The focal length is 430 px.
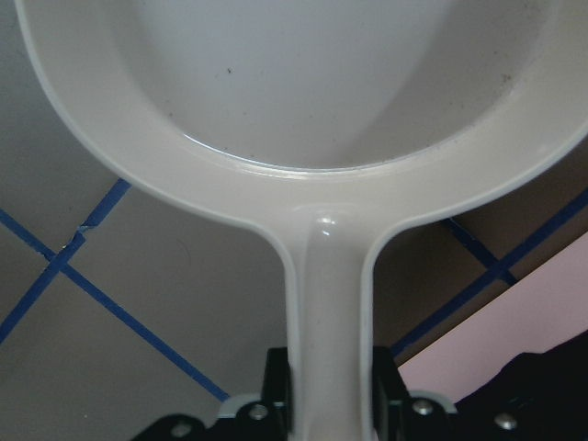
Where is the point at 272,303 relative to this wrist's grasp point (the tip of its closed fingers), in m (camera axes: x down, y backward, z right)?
(0.007, -0.170, -0.030)

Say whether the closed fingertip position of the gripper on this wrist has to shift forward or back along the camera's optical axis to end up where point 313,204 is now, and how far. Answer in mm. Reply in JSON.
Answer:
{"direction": "forward", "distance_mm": 21}

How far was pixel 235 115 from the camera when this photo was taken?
8.53 inches

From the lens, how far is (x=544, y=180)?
278 millimetres

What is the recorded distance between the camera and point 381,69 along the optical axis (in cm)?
21.2

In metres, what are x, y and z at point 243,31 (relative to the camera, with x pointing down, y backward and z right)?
(-0.092, -0.209, -0.025)

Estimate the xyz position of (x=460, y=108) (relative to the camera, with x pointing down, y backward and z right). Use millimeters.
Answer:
(-54, -206, 79)

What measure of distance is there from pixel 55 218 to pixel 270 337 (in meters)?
0.190

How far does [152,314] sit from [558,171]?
1.029 feet

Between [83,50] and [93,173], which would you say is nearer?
[83,50]

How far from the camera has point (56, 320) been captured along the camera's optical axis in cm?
35.8

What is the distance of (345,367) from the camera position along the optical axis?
152mm

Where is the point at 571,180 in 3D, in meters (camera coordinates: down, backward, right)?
(-0.026, -0.276, 0.179)

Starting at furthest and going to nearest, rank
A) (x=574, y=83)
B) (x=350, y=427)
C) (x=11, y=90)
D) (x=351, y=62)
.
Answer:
(x=11, y=90) > (x=351, y=62) > (x=574, y=83) > (x=350, y=427)

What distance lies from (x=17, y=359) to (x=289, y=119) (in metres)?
0.339

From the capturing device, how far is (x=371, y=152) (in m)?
0.217

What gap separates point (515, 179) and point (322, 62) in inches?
4.23

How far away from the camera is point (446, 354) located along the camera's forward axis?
0.319 meters

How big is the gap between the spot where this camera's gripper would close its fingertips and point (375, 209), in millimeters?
67

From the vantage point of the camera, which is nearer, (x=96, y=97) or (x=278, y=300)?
(x=96, y=97)

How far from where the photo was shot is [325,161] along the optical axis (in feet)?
0.721

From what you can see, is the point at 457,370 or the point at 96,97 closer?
the point at 96,97

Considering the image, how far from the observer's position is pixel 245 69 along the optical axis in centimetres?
21.4

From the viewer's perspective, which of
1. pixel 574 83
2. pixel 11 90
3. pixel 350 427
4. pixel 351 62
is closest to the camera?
pixel 350 427

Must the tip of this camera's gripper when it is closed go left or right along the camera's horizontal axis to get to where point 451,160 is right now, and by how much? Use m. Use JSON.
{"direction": "right", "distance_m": 0.059}

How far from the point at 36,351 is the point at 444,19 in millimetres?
401

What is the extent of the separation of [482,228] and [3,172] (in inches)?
13.87
